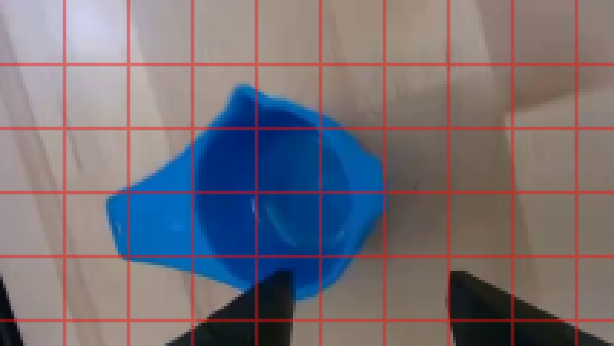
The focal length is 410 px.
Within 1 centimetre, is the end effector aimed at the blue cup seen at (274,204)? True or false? false
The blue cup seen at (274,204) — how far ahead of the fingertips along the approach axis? 4.6 centimetres
